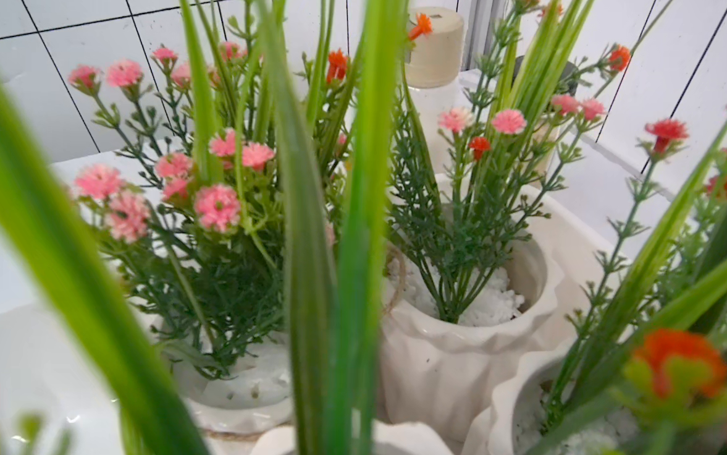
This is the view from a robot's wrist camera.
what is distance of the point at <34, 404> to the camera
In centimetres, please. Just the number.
20.0
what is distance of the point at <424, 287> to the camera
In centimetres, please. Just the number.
18.3
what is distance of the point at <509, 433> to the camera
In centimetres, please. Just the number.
12.4
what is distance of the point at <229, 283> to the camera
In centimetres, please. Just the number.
12.8
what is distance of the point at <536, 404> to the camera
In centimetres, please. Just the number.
14.3
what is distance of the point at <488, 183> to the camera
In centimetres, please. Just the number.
15.8
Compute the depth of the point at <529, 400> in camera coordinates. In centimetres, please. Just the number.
14.0
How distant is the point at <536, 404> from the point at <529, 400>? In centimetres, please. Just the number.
0.6
